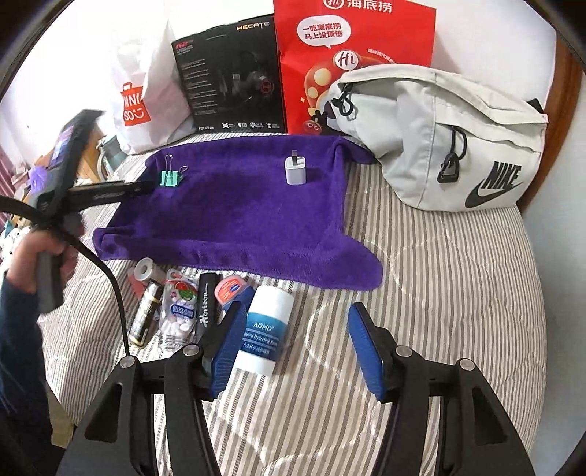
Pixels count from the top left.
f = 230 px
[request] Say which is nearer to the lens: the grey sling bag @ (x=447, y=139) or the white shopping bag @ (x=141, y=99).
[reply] That's the grey sling bag.
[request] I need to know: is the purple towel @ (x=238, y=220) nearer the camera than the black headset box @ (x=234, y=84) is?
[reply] yes
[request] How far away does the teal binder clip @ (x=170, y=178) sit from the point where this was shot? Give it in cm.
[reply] Roughly 31.4 cm from the viewpoint.
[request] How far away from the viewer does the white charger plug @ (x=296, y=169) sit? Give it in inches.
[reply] Depth: 10.8 in.
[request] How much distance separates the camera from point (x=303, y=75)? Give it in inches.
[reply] 10.5 in.
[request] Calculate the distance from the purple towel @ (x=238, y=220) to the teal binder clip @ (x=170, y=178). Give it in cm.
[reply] Somewhere around 16.4 cm.
